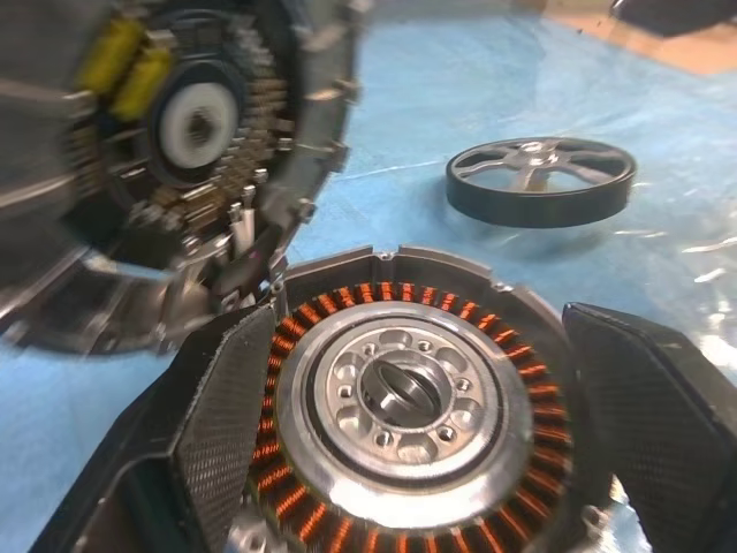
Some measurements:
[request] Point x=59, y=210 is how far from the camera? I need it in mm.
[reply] Roughly 61 millimetres from the viewpoint.
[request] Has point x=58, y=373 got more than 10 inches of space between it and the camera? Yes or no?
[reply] No.
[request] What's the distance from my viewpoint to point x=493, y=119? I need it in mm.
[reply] About 306 millimetres from the camera.
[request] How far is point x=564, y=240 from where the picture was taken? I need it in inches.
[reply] 8.0 inches from the camera.
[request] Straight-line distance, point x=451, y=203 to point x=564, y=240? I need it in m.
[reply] approx 0.053 metres
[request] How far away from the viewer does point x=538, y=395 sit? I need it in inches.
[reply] I'd say 4.3 inches.
